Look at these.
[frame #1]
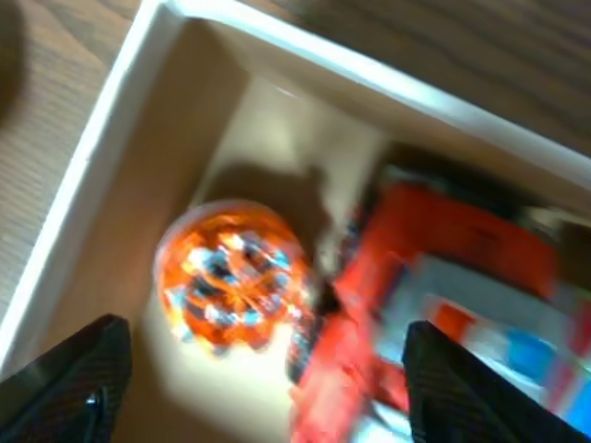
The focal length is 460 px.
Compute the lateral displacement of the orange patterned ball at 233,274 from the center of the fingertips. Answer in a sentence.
Laterally, the orange patterned ball at 233,274 lies away from the gripper tips by 1 cm to the left.
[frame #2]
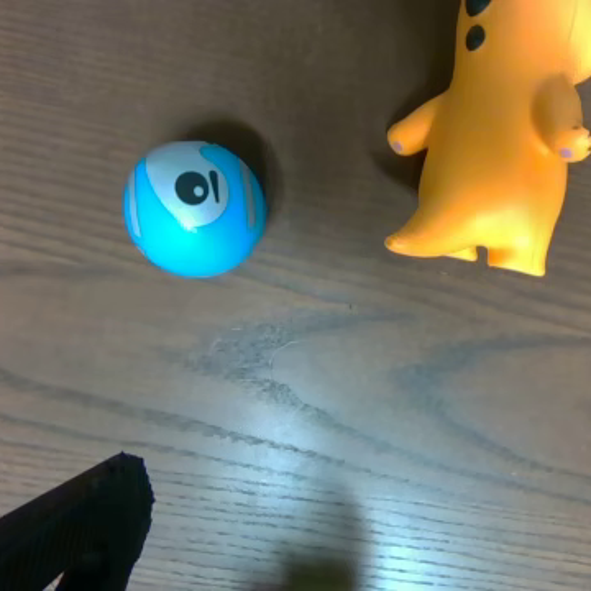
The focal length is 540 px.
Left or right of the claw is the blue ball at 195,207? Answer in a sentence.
Relative to my fingers, the blue ball at 195,207 is on my left.
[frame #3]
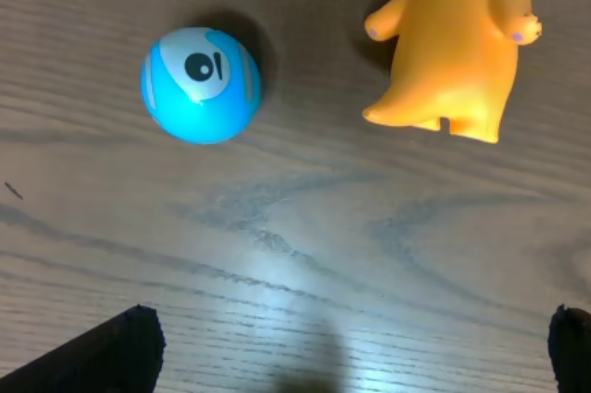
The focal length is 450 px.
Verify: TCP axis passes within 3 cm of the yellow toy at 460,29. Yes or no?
no
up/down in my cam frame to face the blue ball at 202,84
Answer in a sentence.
The gripper, to aim squarely at the blue ball at 202,84, must move in the image up.
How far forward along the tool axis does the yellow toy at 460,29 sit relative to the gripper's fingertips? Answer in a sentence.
The fingertips would draw even with the yellow toy at 460,29 after a forward move of 14 cm.
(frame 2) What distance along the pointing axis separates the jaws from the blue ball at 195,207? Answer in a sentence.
Ignoring sideways offset, the blue ball at 195,207 is ahead of the fingertips along the gripper's pointing direction by 13 cm.
